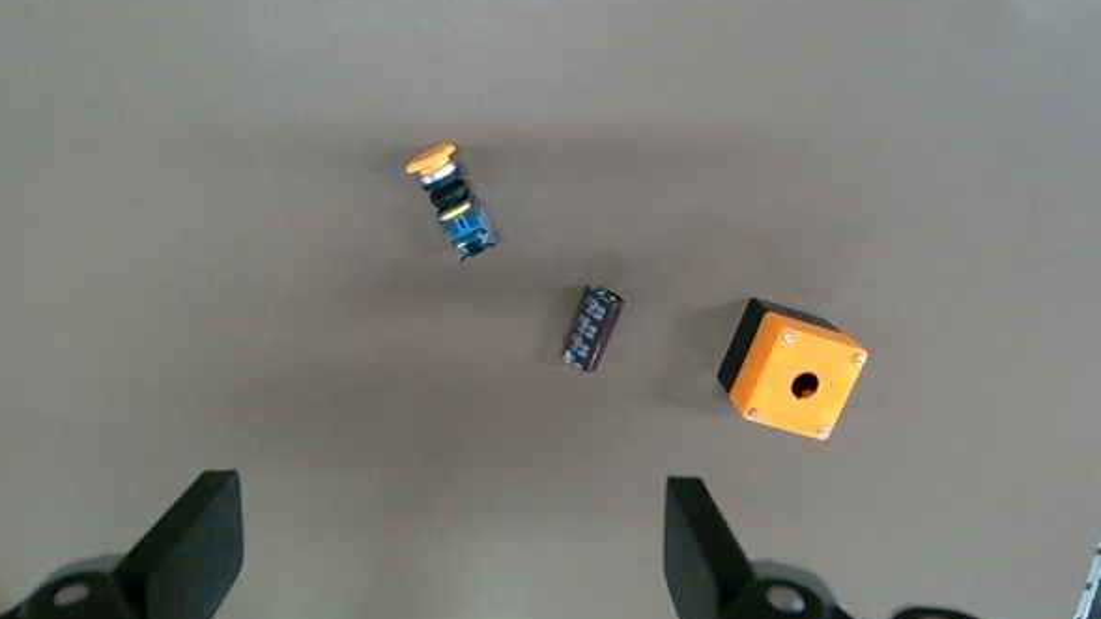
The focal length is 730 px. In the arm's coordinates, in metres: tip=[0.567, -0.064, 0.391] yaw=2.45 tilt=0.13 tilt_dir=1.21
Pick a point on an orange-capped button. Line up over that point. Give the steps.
Orange-capped button: pixel (455, 204)
Where the gripper would land: (464, 193)
Offset right in the image ≈ -0.006 m
Offset up in the image ≈ -0.008 m
Image right, in the arm's axes = (cos(yaw), sin(yaw)) = (cos(2.45), sin(2.45)) = (-0.770, 0.638)
Image up, in the arm's axes = (-sin(yaw), cos(yaw)) = (-0.638, -0.770)
Move = offset right × image right + offset up × image up = -0.006 × (-0.770, 0.638) + (-0.008) × (-0.638, -0.770) = (0.010, 0.002) m
New position = tip + move = (0.567, -0.064) + (0.010, 0.002) = (0.577, -0.062) m
Distance to move = √(0.010² + 0.002²) = 0.010 m
Lined up before moving (within 0.02 m)? 0.010 < 0.02, so yes
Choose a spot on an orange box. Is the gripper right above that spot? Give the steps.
Orange box: pixel (793, 369)
Where the gripper would land: (464, 193)
Offset right in the image ≈ 0.237 m
Offset up in the image ≈ -0.130 m
Image right, in the arm's axes = (cos(yaw), sin(yaw)) = (cos(2.45), sin(2.45)) = (-0.770, 0.638)
Image up, in the arm's axes = (-sin(yaw), cos(yaw)) = (-0.638, -0.770)
Move = offset right × image right + offset up × image up = 0.237 × (-0.770, 0.638) + (-0.130) × (-0.638, -0.770) = (-0.100, 0.251) m
New position = tip + move = (0.567, -0.064) + (-0.100, 0.251) = (0.467, 0.187) m
Distance to move = √((-0.100)² + 0.251²) = 0.270 m
Lined up (within 0.02 m)? 0.270 ≥ 0.02, so no
